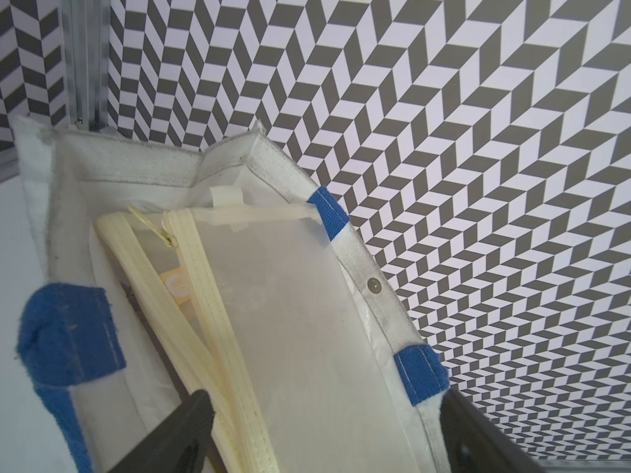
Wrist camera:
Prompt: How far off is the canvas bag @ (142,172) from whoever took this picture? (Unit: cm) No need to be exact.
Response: 15 centimeters

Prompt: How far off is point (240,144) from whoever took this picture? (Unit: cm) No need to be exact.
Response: 21 centimeters

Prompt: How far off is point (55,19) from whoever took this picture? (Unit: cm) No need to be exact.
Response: 30 centimeters

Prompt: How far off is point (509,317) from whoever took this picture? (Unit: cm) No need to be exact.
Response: 41 centimeters

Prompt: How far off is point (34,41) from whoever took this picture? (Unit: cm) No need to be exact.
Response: 30 centimeters

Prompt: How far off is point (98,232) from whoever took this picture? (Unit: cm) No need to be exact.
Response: 13 centimeters

